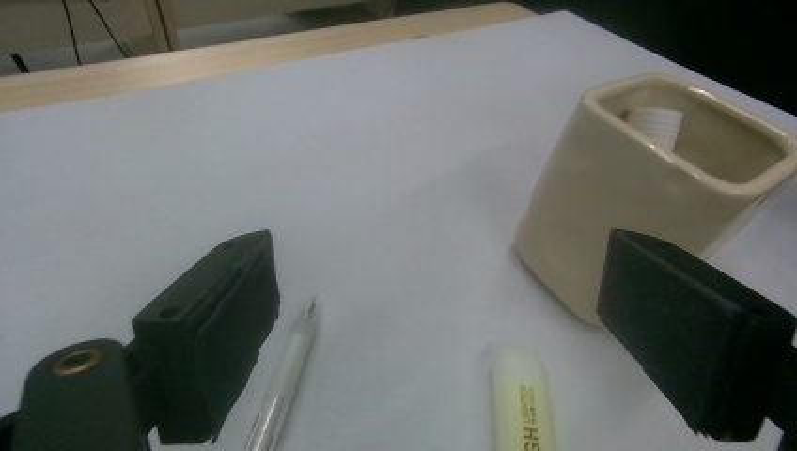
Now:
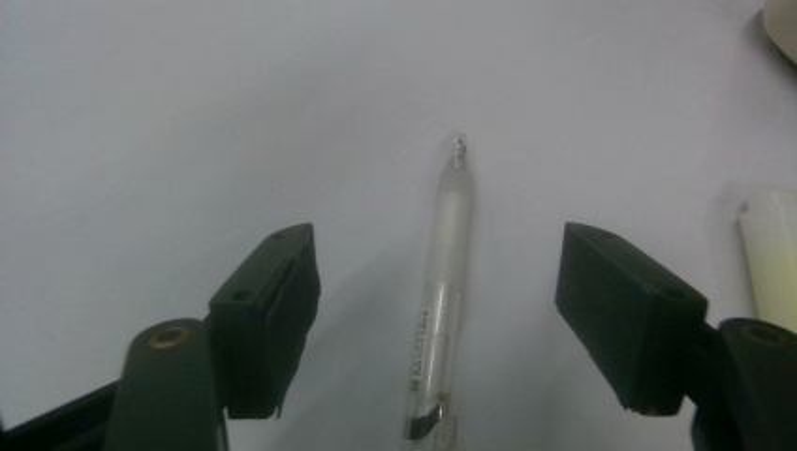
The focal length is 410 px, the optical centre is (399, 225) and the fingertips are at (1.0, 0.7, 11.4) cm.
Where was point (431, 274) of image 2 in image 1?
[270, 387]
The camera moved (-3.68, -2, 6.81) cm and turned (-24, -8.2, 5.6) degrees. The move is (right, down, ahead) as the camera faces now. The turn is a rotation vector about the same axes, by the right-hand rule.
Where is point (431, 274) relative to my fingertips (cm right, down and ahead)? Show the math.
Match in image 1: (270, 387)
Lens distortion: small
Without the rotation = (270, 387) rotated by (24, 8.2, -5.6) degrees = (346, 213)
Parallax in x = 346 - 431 = -85 px
Pixels from centre = 346 - 399 = -53 px
Depth = (focal length * move right - pixels from centre * move ahead) / parallax = (410 * (-3.68) - (-53) * 6.81) / (-85) = (-1508.8 - (-360.93)) / (-85) = -1147.87 / (-85) = 13.5 cm
Right of the camera = (x - centre x) * depth / focal length = (431 - 399) * 13.5 / 410 = 1.1 cm
Down from the camera = (y - centre y) * depth / focal length = (274 - 225) * 13.5 / 410 = 1.6 cm
From the fingertips = (right, down, depth) - fingertips = (1.1, 1.6, 13.5) - (1.0, 0.7, 11.4) = (0.1, 0.9, 2.1) cm
If I closed now, would that point be between the fingertips? no
